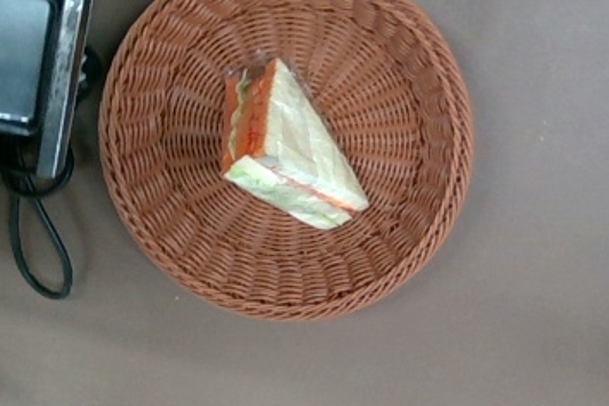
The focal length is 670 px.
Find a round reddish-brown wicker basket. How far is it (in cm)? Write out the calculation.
Position in the image: (399, 42)
Edge pixels: (98, 135), (472, 135)
Apparent size = 472 - 98 = 374 px
Real size ≈ 29.0 cm
Distance = focal length × real size / apparent size = 670 × 29.0 / 374 = 52.0 cm
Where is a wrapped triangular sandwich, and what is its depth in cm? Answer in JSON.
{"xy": [293, 148], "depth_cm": 47.4}
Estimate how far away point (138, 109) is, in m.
0.534
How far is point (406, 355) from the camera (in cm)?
63.3
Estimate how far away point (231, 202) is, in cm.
57.6
